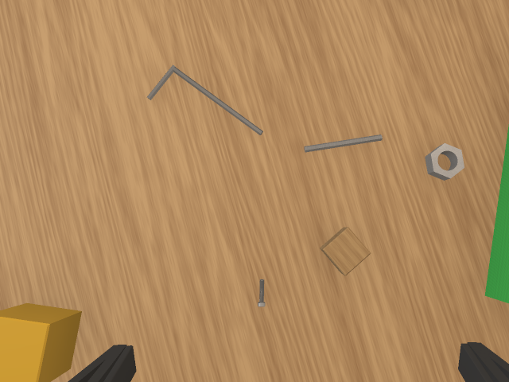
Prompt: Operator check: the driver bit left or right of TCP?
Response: right

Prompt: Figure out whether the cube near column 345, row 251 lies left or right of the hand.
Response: right

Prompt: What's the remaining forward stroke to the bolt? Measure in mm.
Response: approx. 108 mm

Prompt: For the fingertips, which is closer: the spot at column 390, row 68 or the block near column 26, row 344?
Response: the block near column 26, row 344

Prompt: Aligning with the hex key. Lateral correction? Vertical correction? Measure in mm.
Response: 57 mm to the left, 76 mm up

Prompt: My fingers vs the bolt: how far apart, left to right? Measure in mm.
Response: 19 mm to the left

